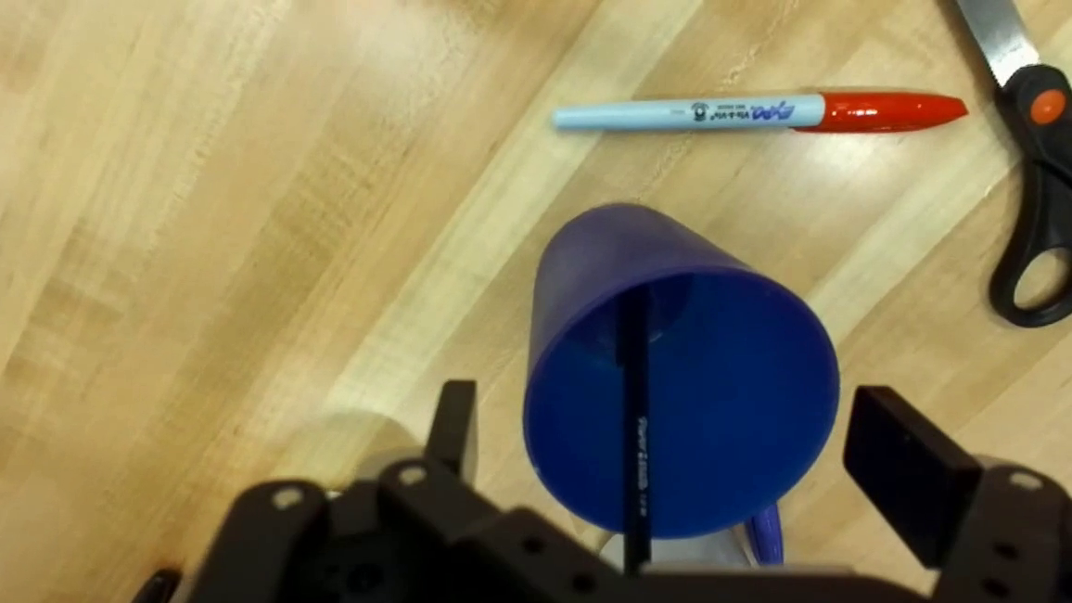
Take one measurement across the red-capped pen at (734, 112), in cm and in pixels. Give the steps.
Actual size: about 14.2 cm
Opposite edges: (555, 112), (966, 112)
Size in pixels = 966 - 555 = 411 px
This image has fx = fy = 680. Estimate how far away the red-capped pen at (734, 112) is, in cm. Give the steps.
Depth = focal length * actual size / size in pixels = 680 * 14.2 / 411 = 23.5 cm
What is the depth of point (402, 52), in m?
0.224
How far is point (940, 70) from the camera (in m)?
0.236
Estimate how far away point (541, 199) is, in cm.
24.8
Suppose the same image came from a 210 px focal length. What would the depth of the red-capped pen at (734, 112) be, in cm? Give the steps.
Depth = focal length * actual size / size in pixels = 210 * 14.2 / 411 = 7.3 cm
